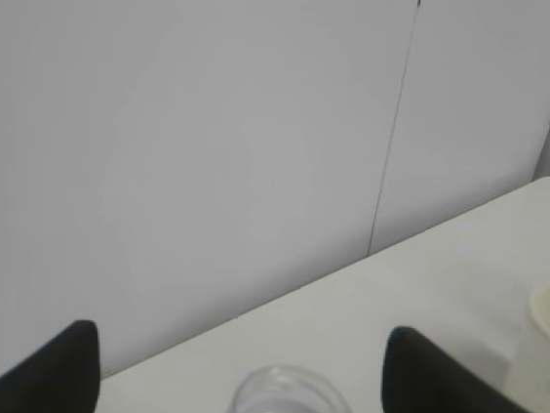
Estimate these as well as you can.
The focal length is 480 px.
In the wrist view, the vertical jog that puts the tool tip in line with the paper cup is 6 in down.
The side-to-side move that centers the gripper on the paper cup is 7 in right.
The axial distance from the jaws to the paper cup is 6 in.
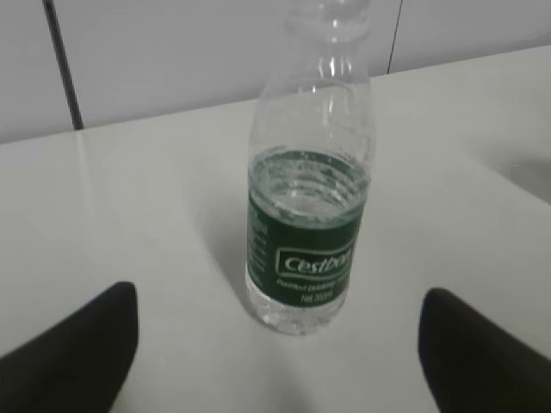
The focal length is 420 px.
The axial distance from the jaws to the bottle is 3 in.
